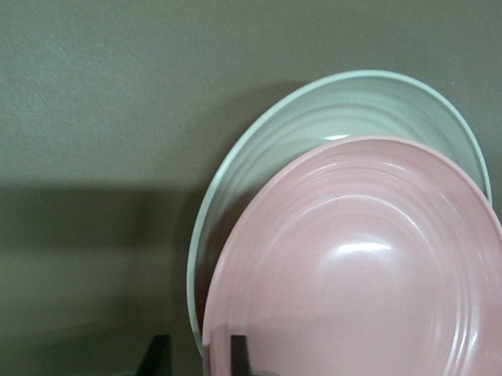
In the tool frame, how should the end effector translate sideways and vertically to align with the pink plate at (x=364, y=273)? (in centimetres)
right 8.4 centimetres and up 3.3 centimetres
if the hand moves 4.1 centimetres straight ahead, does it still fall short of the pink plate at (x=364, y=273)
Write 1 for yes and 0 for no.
0
